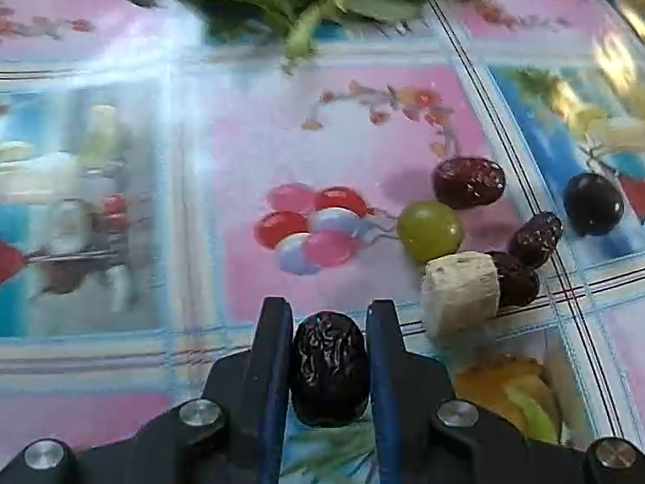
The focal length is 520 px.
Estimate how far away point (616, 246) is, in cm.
20.3
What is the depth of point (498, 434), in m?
0.072
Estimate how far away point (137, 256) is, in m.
0.174
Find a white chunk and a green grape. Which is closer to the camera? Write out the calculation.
White chunk: at (458, 293), depth ~ 15.6 cm
Green grape: at (429, 232), depth ~ 17.8 cm
Compare the depths: 15.6 < 17.8
Answer: white chunk
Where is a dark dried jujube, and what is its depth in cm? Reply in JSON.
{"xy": [332, 373], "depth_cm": 10.3}
